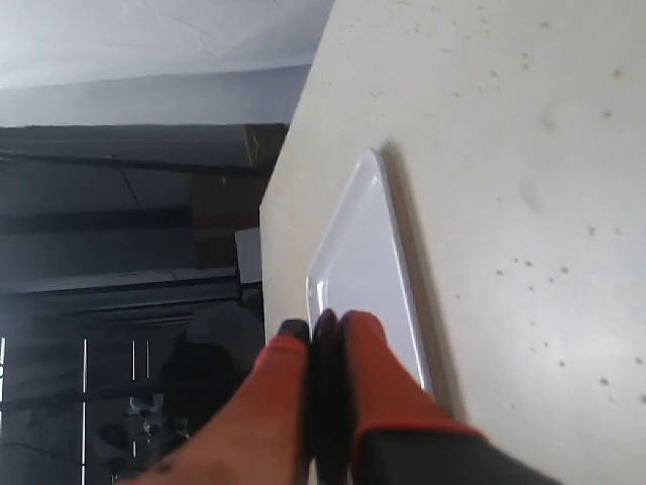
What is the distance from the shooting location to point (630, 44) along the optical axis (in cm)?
13.5

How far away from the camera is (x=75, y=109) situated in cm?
84.9

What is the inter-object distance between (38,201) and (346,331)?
291.9 cm

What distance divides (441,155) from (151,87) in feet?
2.23

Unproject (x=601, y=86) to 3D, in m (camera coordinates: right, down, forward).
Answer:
(0.081, -0.039, 0.146)

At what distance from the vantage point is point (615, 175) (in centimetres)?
14.2

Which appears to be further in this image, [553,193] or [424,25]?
[424,25]

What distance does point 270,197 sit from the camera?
995 mm

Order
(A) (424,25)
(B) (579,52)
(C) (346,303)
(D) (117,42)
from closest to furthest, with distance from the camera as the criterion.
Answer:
(B) (579,52), (A) (424,25), (C) (346,303), (D) (117,42)

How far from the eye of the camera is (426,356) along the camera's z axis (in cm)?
26.8

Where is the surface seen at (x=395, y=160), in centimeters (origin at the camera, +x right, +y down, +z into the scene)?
(4.6, -3.8, 30.9)

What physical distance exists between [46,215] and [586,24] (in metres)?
2.96

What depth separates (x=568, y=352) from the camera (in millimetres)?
162

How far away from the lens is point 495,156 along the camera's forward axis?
0.658 ft

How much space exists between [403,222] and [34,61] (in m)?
0.65

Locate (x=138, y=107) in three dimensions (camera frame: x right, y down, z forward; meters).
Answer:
(-0.316, -0.196, 0.864)

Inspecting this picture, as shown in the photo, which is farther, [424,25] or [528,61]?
[424,25]

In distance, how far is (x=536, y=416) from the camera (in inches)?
7.04

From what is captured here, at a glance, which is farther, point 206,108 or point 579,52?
point 206,108

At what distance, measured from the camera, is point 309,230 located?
59.3 cm

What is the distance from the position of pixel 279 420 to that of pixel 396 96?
0.26 metres

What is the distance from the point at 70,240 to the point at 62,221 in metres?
0.11

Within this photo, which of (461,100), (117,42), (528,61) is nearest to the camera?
(528,61)
